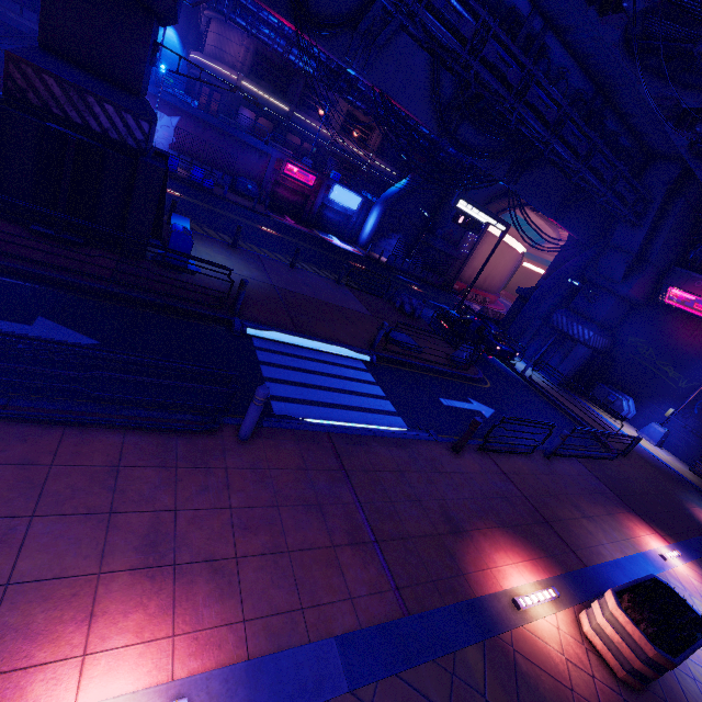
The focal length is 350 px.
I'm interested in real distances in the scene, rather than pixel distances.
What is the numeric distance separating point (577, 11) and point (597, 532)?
16.4 metres

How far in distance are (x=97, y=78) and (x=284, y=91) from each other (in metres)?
32.0

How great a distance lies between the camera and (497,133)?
17.2m

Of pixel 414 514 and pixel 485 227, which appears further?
pixel 485 227

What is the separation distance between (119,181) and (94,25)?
3.44m

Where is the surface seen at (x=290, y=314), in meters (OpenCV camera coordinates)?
(-2.09, -1.26, 12.06)

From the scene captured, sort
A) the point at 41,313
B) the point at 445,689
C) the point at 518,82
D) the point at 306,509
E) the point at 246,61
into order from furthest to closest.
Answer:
the point at 246,61 > the point at 518,82 > the point at 41,313 > the point at 306,509 > the point at 445,689

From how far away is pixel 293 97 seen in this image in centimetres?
3484

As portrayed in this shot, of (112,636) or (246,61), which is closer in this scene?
(112,636)

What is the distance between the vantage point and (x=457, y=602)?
5168 mm

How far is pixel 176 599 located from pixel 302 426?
3.70m

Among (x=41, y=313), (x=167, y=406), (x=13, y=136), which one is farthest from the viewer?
(x=13, y=136)

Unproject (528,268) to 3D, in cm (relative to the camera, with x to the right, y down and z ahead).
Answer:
(3829, -1790, 7588)

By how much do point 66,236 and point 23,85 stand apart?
11.1ft

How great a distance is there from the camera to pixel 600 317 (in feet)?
69.5

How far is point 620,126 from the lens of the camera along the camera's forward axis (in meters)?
16.8

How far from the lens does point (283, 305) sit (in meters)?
12.5

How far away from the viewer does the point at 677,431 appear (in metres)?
19.5

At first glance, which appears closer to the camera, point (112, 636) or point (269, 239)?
point (112, 636)

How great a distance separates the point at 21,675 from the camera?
2814mm

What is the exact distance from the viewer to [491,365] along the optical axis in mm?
19391

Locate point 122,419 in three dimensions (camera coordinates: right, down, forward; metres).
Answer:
(-3.40, 1.02, 5.22)

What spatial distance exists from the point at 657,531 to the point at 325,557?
11.1 metres
